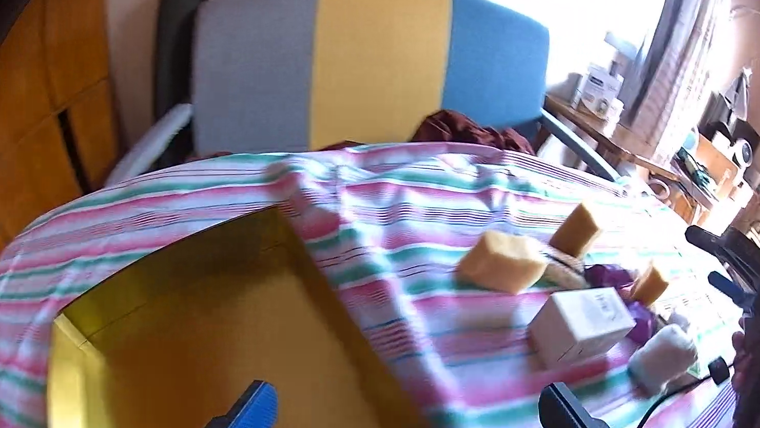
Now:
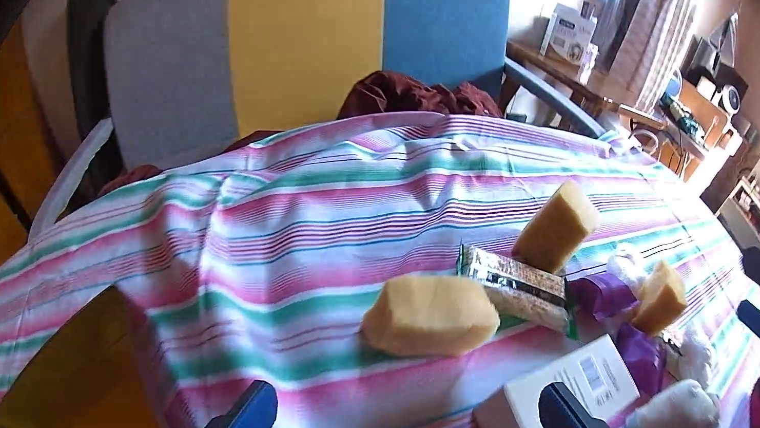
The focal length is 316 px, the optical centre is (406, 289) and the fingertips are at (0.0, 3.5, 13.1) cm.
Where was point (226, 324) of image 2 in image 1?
[365, 248]
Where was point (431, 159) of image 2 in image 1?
[493, 178]
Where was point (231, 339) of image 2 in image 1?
[370, 257]
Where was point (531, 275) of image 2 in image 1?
[561, 255]
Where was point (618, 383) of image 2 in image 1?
[620, 313]
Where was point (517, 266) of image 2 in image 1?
[552, 249]
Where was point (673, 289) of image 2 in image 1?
[659, 271]
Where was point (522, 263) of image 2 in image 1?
[555, 249]
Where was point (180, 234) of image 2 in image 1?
[314, 192]
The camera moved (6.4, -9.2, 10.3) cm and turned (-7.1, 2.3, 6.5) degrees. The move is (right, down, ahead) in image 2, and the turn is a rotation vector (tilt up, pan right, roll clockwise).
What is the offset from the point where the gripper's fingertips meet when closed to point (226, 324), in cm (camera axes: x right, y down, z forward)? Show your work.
Match in image 1: (365, 248)
Lens distortion: too large to triangulate
Depth by eye ≈ 18.3 cm
Right of the camera ≈ -11.9 cm
Down from the camera ≈ 2.3 cm
From the fingertips = (right, down, depth) - fingertips = (-11.9, 2.3, 18.3) - (0.0, 3.5, 13.1) = (-11.9, -1.2, 5.2) cm
Is that point where the fingertips would close? no
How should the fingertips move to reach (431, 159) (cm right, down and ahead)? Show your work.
Match in image 1: (493, 178)
Lens distortion: too large to triangulate
Depth by eye ≈ 31.0 cm
Right of the camera ≈ 2.6 cm
Down from the camera ≈ -13.6 cm
From the fingertips = (right, down, depth) - fingertips = (2.6, -13.6, 31.0) - (0.0, 3.5, 13.1) = (2.6, -17.1, 17.9) cm
Is that point where the fingertips would close? no
